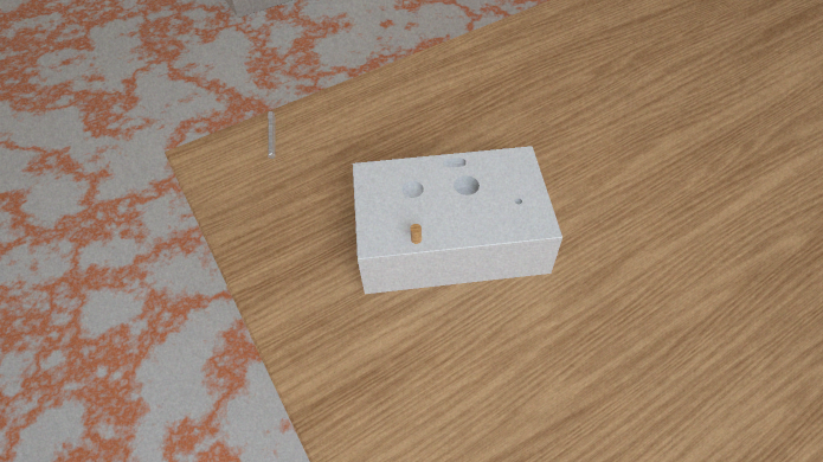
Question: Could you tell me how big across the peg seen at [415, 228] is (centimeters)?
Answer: 0.8

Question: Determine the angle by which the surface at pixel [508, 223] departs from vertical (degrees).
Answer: 90

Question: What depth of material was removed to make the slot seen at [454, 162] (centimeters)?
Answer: 0.6

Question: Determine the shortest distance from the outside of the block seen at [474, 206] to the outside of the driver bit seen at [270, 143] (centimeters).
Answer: 9.3

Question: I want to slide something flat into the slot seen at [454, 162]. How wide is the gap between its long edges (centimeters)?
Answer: 0.9

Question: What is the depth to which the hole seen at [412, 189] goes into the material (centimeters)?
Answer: 0.7

